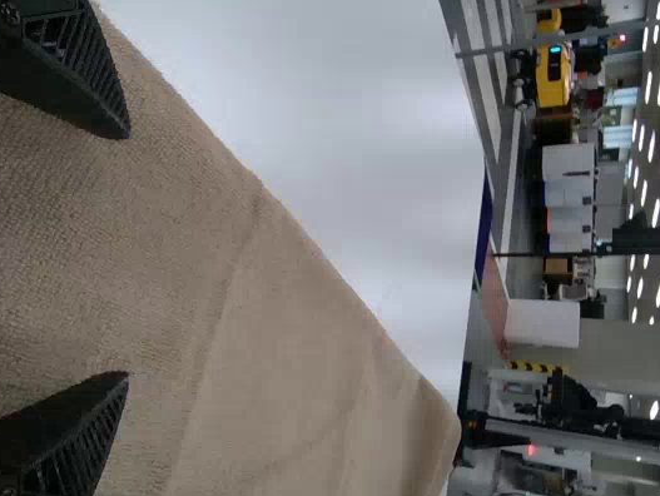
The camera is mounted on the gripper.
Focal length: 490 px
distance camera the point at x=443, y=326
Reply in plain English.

679 millimetres or so.

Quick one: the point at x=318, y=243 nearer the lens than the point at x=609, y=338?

yes

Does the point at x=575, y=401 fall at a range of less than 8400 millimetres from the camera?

yes

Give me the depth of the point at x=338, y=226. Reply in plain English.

Roughly 394 millimetres from the viewpoint.

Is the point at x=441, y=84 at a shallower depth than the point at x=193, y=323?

no

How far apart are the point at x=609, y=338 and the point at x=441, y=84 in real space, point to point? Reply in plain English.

It comes to 6607 millimetres.

